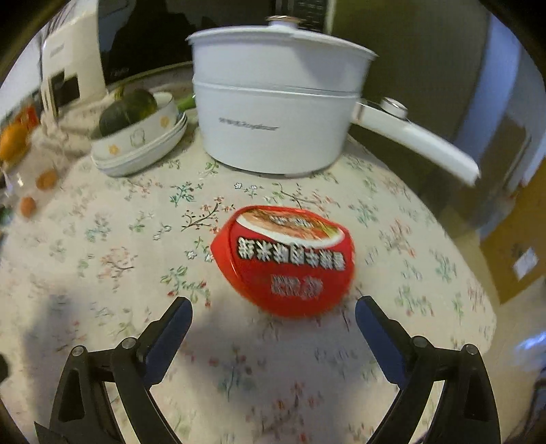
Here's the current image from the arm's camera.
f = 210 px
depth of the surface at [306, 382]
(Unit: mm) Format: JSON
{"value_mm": 129}
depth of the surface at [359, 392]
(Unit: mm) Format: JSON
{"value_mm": 122}
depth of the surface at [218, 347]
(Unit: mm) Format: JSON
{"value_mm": 140}
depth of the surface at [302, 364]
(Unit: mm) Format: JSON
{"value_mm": 137}
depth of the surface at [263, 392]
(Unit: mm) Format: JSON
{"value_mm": 123}
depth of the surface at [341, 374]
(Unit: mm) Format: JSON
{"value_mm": 132}
